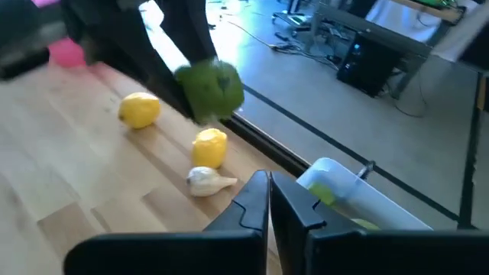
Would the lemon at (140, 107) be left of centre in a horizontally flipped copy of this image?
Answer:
no
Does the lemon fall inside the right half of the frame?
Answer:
no
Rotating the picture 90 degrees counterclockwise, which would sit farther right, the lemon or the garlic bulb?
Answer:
the garlic bulb
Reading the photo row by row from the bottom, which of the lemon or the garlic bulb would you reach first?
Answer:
the garlic bulb
